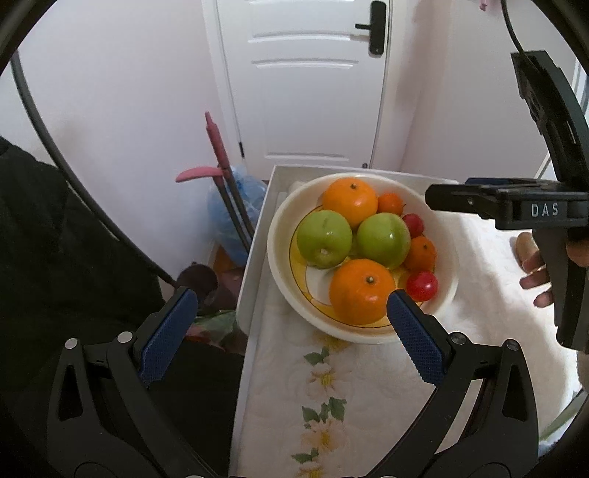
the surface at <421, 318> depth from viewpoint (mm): 78
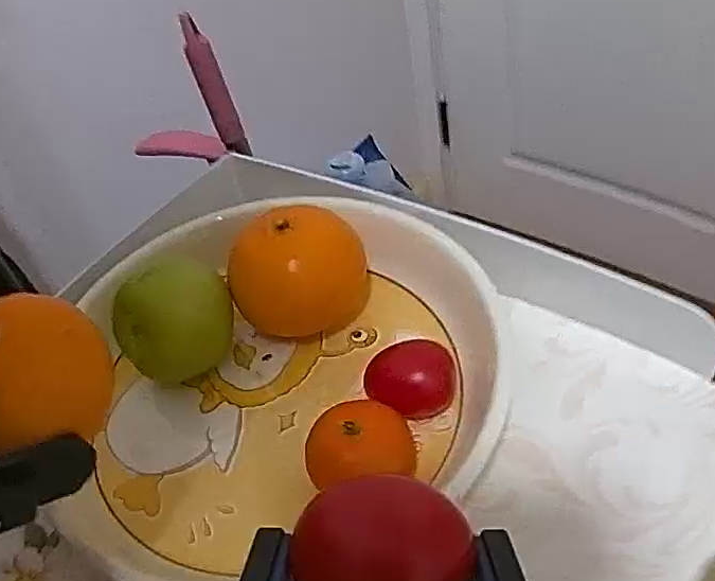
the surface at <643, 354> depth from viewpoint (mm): 255
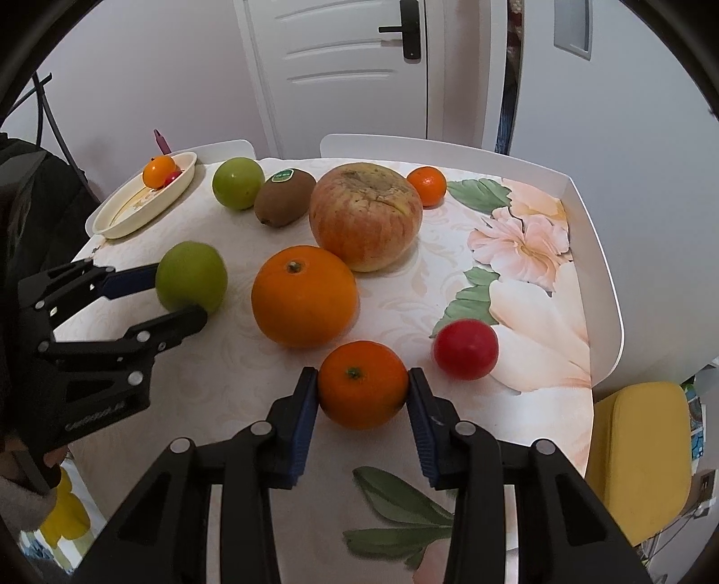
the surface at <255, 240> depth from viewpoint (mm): 216
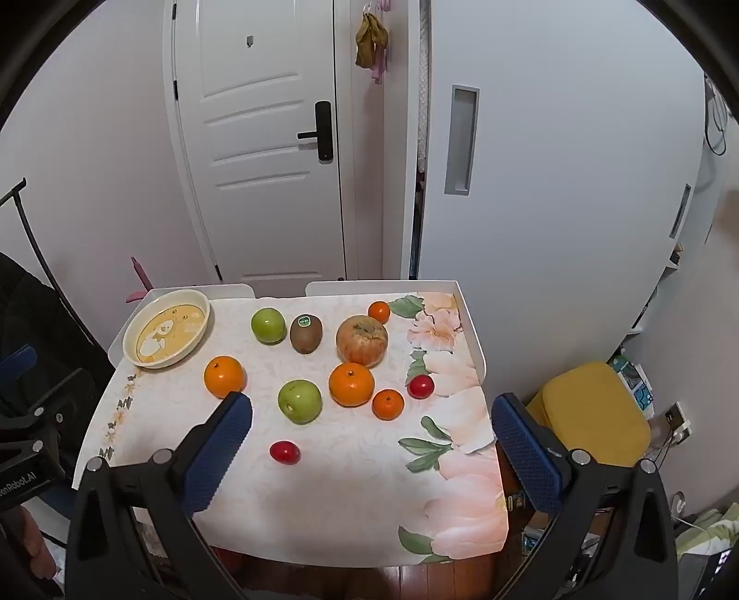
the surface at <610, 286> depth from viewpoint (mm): 594
